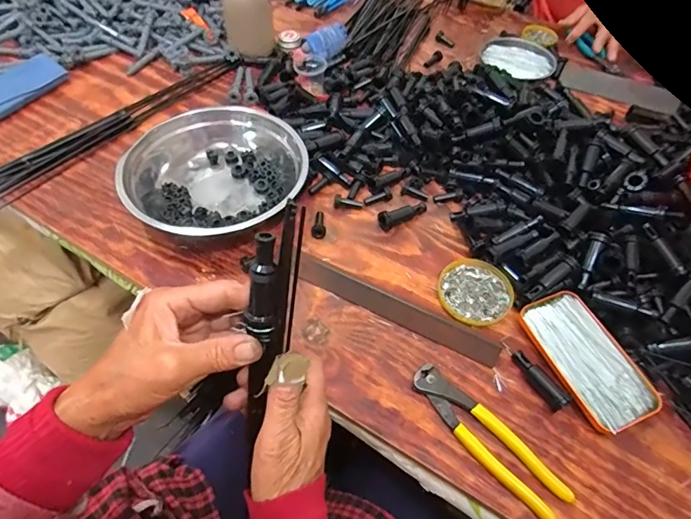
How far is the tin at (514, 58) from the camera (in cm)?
82.1
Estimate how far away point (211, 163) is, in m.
0.530
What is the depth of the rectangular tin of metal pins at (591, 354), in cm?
46.7
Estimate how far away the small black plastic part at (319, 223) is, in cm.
56.1
